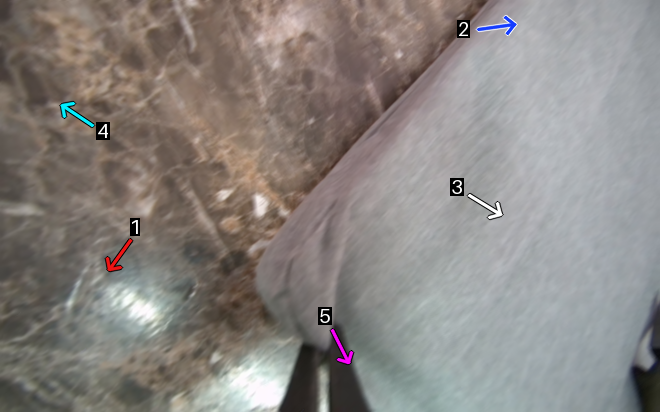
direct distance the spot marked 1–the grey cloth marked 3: 180mm
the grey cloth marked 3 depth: 118mm
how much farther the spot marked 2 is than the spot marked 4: 49mm
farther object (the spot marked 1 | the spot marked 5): The spot marked 1
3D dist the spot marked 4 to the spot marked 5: 137mm
